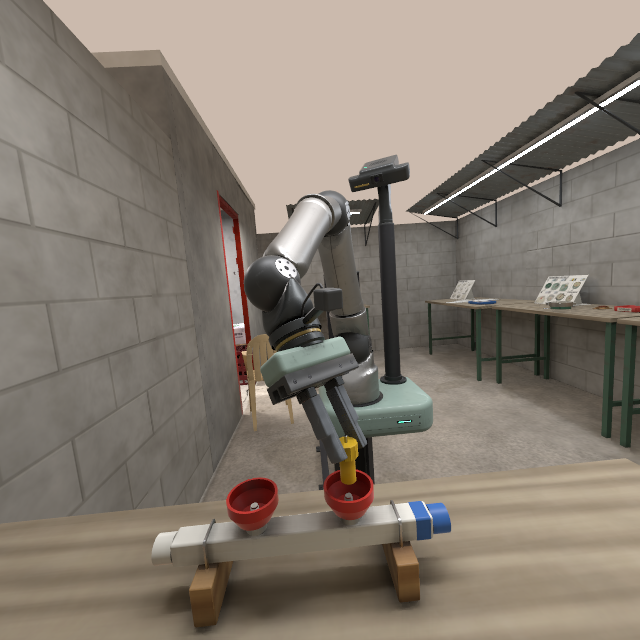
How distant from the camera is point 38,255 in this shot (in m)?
0.783

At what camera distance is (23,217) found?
74.9 cm

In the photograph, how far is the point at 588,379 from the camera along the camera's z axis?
2.712 metres

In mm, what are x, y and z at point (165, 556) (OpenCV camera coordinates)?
(-172, 263, 321)

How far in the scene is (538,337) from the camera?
319.6 cm

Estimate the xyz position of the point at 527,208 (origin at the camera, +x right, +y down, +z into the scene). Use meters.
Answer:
(2.352, -1.264, 3.272)

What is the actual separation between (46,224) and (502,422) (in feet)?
9.475

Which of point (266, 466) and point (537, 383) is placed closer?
point (266, 466)

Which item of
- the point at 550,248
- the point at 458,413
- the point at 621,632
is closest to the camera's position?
the point at 621,632

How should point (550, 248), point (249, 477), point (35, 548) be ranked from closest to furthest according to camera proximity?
point (35, 548) < point (249, 477) < point (550, 248)

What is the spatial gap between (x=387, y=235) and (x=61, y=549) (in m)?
0.976

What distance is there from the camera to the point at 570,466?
50.8cm

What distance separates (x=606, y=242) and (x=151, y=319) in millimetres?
3462

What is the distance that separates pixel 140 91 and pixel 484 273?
4262 millimetres

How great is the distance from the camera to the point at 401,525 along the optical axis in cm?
32.6

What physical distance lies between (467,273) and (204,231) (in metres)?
4.027

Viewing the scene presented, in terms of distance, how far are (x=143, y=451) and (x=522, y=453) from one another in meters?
2.194

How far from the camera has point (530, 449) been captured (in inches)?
75.87

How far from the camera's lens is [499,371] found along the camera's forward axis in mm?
3081

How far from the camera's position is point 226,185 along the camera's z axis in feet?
9.699

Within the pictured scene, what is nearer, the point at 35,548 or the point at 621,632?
the point at 621,632

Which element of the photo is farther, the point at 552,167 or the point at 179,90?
the point at 552,167

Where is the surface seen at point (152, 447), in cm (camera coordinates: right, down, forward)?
(-72.3, 55.0, 124.6)
